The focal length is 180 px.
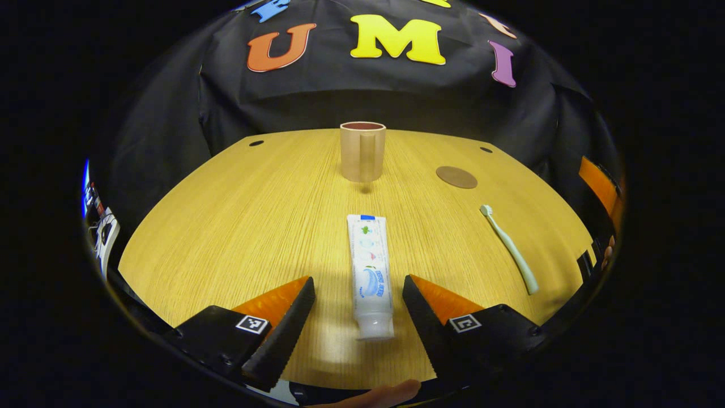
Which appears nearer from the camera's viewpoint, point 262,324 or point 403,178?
point 262,324

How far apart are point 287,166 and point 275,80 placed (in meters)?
0.518

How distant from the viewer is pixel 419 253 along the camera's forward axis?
20.4cm

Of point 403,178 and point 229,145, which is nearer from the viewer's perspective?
point 403,178

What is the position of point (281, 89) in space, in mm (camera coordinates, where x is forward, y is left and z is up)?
(527, 316, 532)

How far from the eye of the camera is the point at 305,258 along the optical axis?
0.193m

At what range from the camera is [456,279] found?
0.171 m

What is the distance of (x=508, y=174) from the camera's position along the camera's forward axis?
424 mm

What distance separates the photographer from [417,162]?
0.418 meters

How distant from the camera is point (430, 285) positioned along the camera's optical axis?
0.123 metres

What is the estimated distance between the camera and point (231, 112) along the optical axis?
56.3 cm

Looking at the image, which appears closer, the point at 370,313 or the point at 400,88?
the point at 370,313

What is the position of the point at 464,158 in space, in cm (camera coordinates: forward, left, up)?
(46.9, -31.6, 16.6)

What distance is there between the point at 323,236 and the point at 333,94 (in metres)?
0.627

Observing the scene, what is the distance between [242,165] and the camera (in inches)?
15.76

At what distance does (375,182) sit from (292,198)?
0.499 ft

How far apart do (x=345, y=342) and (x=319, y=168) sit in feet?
1.162
